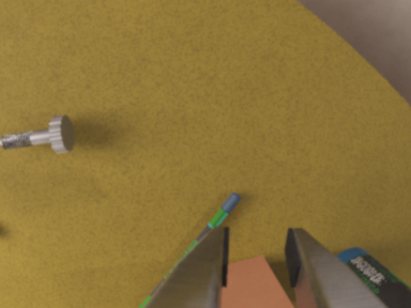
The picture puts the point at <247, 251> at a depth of 209 millimetres.
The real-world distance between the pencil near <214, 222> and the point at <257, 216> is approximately 34 millimetres.
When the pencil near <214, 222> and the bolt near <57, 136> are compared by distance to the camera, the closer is the bolt.
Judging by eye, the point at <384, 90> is 195 millimetres from the camera.
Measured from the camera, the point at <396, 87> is 722 millimetres away.
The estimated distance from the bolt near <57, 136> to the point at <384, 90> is 247 millimetres.
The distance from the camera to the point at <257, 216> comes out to 204 millimetres.
